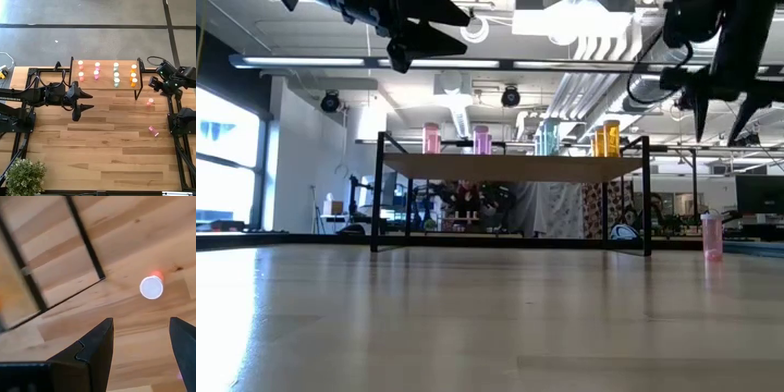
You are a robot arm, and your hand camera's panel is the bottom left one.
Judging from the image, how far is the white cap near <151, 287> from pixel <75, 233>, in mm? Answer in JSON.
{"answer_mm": 158}
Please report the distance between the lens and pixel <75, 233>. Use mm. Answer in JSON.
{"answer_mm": 287}
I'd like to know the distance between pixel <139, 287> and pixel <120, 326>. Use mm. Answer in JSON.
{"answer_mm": 77}
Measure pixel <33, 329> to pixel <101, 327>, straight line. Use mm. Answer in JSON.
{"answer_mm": 319}
